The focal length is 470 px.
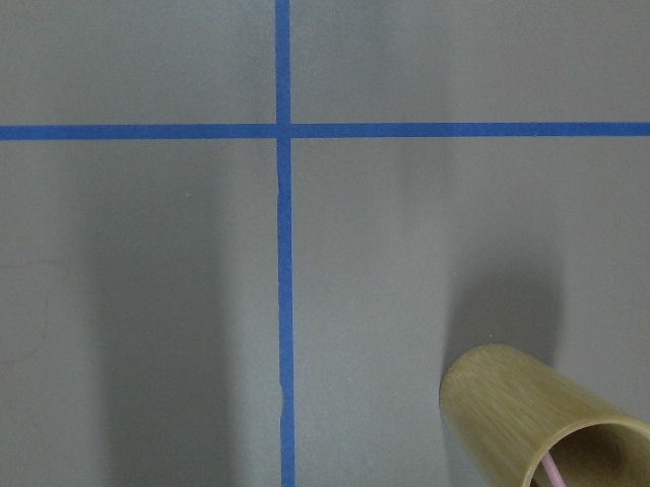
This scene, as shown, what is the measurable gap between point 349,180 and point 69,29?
8.51 inches

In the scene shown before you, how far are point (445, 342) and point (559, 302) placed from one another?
0.088m

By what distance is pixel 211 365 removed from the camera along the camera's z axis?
0.334 meters

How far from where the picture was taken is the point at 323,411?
339 mm

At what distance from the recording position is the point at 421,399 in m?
0.341

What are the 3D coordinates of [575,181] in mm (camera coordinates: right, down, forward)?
(178, -44, 336)

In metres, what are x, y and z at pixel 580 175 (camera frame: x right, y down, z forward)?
(0.182, -0.048, 0.336)

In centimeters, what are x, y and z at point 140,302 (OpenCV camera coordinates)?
(-13.0, 4.3, 33.0)

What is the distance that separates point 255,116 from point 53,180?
146mm

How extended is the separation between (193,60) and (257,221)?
4.67 inches

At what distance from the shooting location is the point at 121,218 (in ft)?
1.070

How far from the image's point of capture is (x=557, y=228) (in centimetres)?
33.7

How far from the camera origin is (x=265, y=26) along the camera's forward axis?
0.322m

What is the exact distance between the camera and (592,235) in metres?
0.338

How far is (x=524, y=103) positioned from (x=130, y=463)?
380 millimetres

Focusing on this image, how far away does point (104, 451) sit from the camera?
1.099 ft

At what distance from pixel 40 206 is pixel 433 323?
0.287 metres

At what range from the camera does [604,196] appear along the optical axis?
0.337 metres
